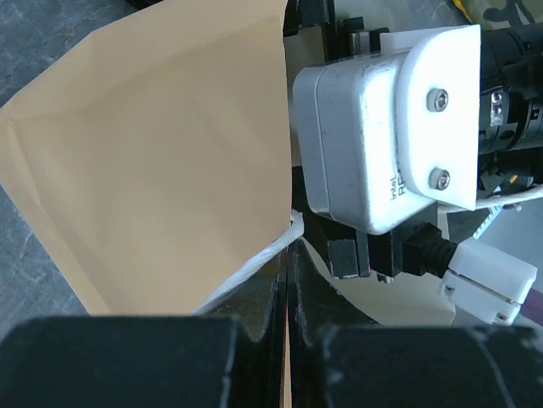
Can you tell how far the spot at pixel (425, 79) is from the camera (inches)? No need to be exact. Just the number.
3

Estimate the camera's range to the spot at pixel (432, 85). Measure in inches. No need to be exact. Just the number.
4

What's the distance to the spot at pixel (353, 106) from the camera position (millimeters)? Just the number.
86

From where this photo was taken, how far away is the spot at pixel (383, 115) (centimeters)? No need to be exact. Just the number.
9

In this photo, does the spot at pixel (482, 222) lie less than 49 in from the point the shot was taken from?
yes

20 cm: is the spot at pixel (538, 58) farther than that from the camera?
no

